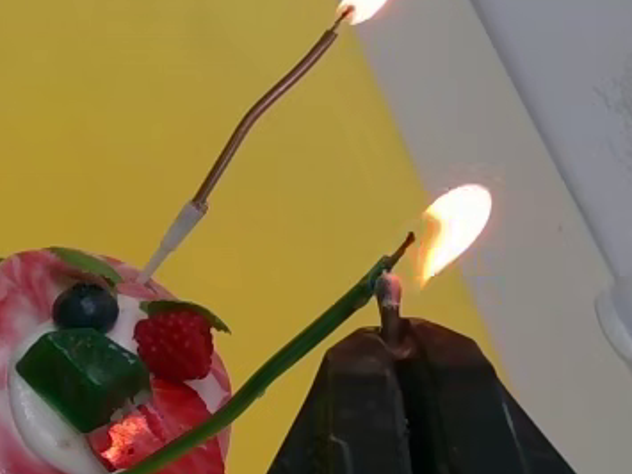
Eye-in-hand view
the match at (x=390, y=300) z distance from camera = 0.10 metres
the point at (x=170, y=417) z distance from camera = 0.16 metres
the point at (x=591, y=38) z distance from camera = 0.69 metres
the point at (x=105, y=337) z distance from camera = 0.15 metres
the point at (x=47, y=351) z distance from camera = 0.15 metres
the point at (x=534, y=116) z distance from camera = 0.73 metres
